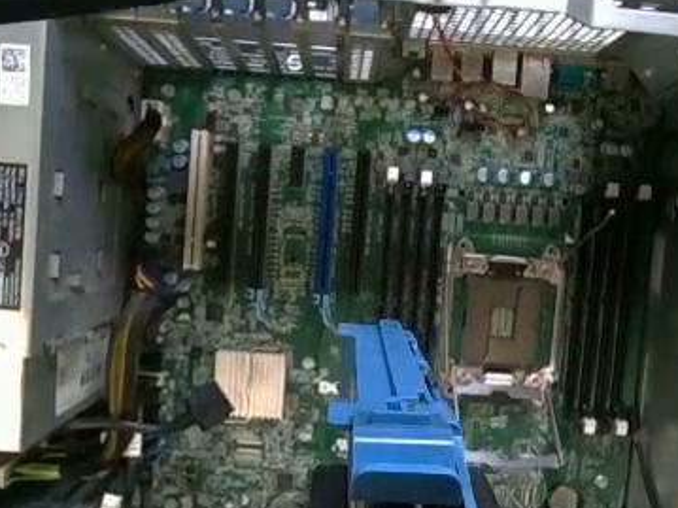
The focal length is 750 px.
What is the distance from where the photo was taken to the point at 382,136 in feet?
1.553

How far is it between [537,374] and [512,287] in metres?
0.058

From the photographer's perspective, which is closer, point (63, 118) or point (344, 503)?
point (344, 503)

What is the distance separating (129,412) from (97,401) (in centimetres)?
4.4

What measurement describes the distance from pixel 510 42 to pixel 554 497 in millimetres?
286

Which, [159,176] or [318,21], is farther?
[159,176]

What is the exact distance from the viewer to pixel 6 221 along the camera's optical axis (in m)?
0.325

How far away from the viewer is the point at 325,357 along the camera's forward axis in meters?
0.477

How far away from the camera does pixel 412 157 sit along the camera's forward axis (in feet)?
1.549

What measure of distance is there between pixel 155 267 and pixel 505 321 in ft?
0.728

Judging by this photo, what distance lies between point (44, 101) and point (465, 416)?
31.2cm

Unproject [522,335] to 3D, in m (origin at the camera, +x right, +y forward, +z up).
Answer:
(0.117, 0.474, -0.052)

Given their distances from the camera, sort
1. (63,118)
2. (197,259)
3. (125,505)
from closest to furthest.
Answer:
(63,118) < (125,505) < (197,259)

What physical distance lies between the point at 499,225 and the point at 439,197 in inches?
1.70

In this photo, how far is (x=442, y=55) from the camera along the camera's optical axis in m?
0.455

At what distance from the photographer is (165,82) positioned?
0.471 meters

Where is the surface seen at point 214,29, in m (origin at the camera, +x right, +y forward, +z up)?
(-0.062, 0.375, 0.112)

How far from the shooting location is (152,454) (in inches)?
18.57

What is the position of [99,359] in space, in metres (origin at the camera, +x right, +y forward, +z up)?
(-0.140, 0.431, -0.062)

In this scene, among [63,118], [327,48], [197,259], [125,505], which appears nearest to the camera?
[63,118]

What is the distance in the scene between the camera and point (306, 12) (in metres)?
0.351

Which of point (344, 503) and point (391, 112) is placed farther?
point (391, 112)

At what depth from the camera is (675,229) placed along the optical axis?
451 mm
